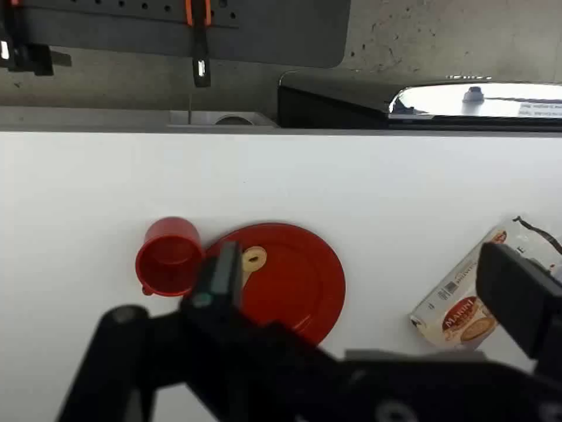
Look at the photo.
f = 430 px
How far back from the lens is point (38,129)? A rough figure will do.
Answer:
~56 cm
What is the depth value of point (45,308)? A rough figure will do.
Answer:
~63 cm
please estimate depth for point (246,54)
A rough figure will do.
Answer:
~57 cm
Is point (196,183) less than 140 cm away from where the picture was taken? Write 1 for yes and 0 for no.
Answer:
1
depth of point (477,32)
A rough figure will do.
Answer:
~147 cm
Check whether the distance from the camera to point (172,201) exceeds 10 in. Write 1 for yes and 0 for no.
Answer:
1
